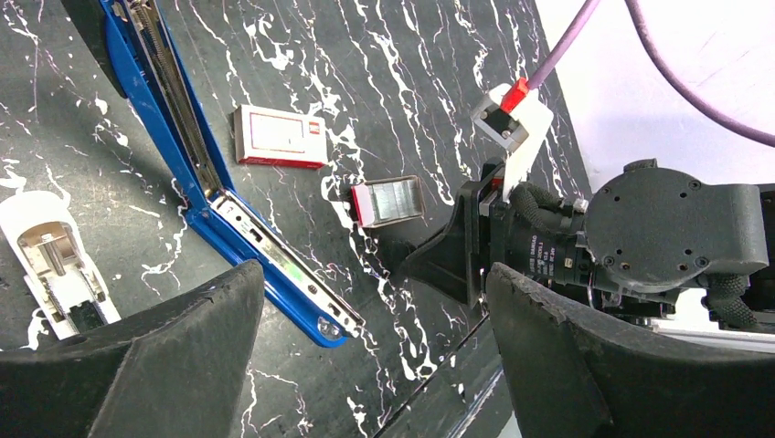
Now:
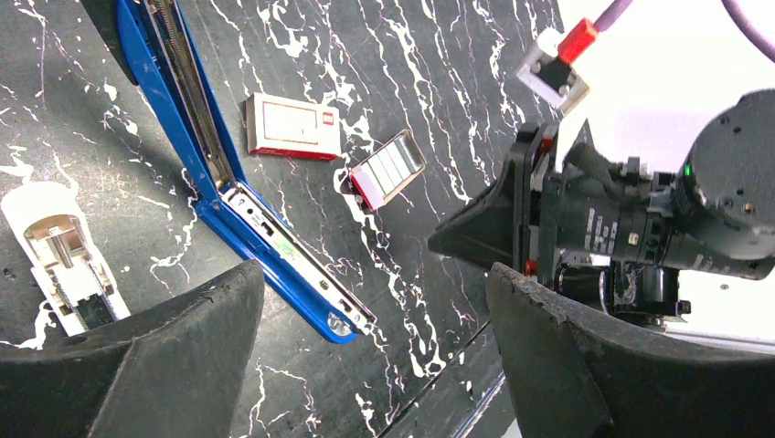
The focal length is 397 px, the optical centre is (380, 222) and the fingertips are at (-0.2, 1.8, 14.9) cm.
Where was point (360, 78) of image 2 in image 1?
[345, 88]
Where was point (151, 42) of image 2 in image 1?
[139, 57]
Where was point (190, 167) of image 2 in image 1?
[180, 177]
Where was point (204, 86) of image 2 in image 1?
[191, 98]
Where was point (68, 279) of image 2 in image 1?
[61, 286]
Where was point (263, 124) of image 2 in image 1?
[251, 134]
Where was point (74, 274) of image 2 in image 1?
[66, 281]
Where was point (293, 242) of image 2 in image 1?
[282, 248]
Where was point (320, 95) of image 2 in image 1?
[306, 106]
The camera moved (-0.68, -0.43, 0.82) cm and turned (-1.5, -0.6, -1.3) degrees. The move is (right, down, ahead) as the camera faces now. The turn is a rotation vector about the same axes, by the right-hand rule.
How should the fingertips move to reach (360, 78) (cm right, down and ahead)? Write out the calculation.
In image 1: (345, 88)
Lens distortion: small
With the camera's turn undone = (345, 88) rotated by (1.5, 0.6, 1.3) degrees = (352, 76)
Parallax in x = 352 - 360 = -8 px, too small to triangulate
Estimated depth ≈ 34.6 cm
Right of the camera ≈ -1.7 cm
Down from the camera ≈ -12.7 cm
From the fingertips = (right, down, depth) - fingertips = (-1.7, -12.7, 34.6) - (-0.2, 1.8, 14.9) = (-1.5, -14.5, 19.7) cm
Is that point where the fingertips would close? no
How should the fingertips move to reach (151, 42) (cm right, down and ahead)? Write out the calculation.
In image 1: (139, 57)
Lens distortion: small
With the camera's turn undone = (139, 57) rotated by (1.5, 0.6, 1.3) degrees = (146, 40)
Parallax in x = 146 - 151 = -5 px, too small to triangulate
Estimated depth ≈ 15.2 cm
Right of the camera ≈ -8.9 cm
Down from the camera ≈ -7.0 cm
From the fingertips = (right, down, depth) - fingertips = (-8.9, -7.0, 15.2) - (-0.2, 1.8, 14.9) = (-8.7, -8.8, 0.3) cm
Is that point where the fingertips would close? no
